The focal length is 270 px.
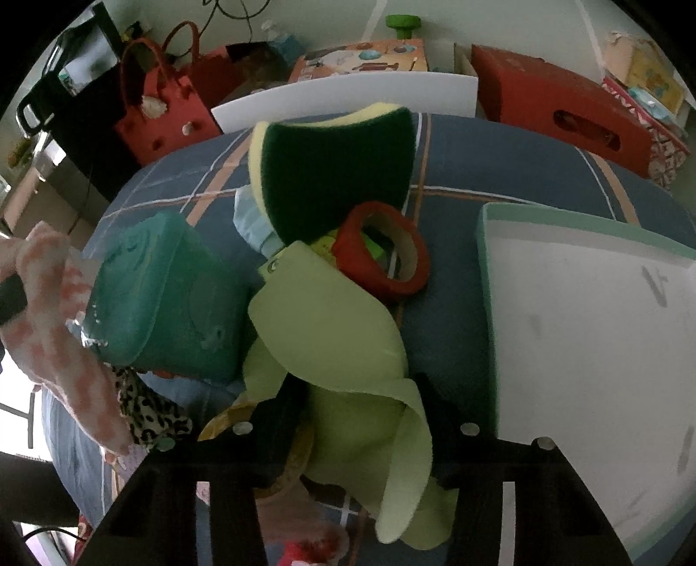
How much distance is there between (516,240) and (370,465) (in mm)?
157

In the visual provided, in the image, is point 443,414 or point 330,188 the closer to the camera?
point 443,414

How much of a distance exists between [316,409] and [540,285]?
0.147 m

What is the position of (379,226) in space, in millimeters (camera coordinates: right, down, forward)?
(17, -49, 158)

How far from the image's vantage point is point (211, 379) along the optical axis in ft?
0.463

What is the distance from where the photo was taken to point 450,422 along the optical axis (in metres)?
0.073

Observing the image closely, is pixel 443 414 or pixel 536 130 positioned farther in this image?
pixel 536 130

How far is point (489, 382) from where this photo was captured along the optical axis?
122 millimetres

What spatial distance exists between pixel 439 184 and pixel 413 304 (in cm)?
10.8

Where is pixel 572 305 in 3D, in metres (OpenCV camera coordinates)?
(0.140, -0.001, 0.128)

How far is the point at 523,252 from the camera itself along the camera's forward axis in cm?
14.5

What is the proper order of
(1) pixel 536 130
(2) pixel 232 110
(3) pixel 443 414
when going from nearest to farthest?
(3) pixel 443 414, (1) pixel 536 130, (2) pixel 232 110

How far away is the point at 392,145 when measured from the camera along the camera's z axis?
134 mm

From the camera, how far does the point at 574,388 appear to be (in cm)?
10.9

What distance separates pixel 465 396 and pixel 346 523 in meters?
0.094

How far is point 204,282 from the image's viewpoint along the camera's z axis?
12.7cm

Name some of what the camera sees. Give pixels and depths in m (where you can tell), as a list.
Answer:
- teal wipes pack [170, 296]: 0.101 m
- red tape roll [383, 248]
- leopard-print fabric [147, 413]: 0.104 m
- yellow-and-green sponge [335, 170]: 0.127 m
- light green cloth [343, 348]

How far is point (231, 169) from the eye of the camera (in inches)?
10.08
